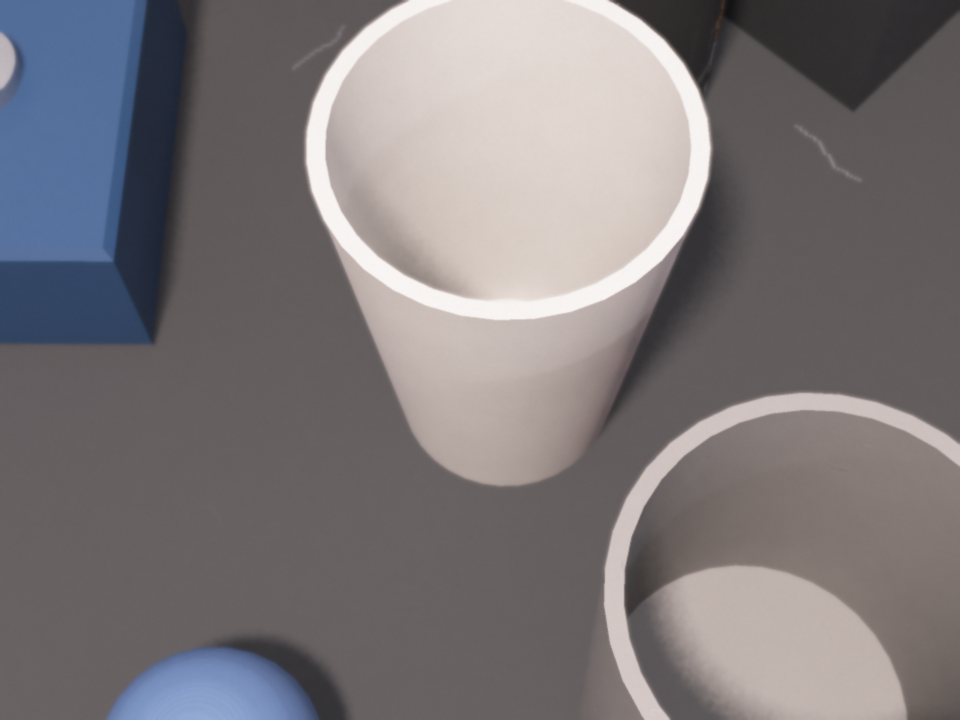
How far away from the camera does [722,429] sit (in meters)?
0.248

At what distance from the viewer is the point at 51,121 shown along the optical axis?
0.327 meters

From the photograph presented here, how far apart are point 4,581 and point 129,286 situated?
0.223ft

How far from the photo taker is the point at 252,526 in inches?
13.12

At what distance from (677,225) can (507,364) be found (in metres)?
0.037

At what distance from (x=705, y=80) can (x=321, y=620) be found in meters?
0.154

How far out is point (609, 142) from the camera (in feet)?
0.954

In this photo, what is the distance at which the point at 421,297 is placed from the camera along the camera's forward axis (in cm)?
24.3

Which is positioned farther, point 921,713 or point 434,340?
point 921,713

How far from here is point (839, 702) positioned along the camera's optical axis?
1.022 feet

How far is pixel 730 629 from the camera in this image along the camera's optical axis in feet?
1.044

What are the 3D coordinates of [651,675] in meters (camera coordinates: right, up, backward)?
(0.035, -0.064, -0.314)

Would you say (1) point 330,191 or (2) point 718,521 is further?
(2) point 718,521

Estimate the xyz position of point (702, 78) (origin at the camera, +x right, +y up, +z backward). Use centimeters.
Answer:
(5.2, 6.5, -35.9)

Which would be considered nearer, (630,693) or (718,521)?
(630,693)

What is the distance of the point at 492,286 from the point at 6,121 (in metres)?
0.110

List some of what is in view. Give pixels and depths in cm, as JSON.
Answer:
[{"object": "cup", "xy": [507, 210], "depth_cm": 32.3}]

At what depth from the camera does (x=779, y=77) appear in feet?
1.251
